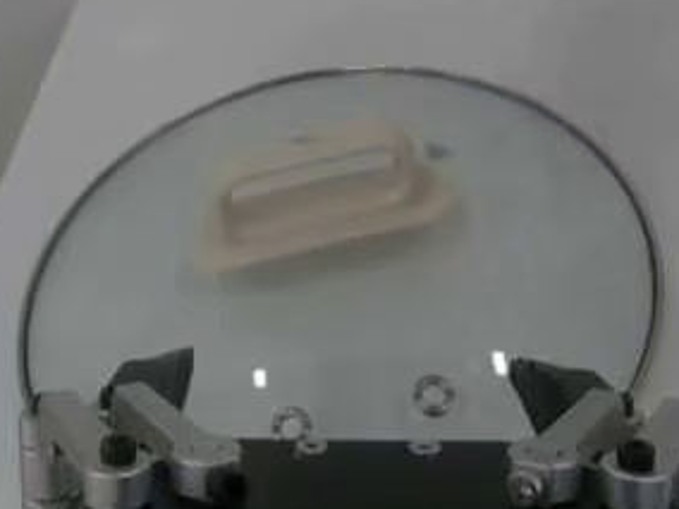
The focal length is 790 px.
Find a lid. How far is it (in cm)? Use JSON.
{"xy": [369, 232], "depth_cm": 32.2}
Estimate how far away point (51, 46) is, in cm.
66.3
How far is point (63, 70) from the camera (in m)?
0.523
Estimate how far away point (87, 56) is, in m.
0.530
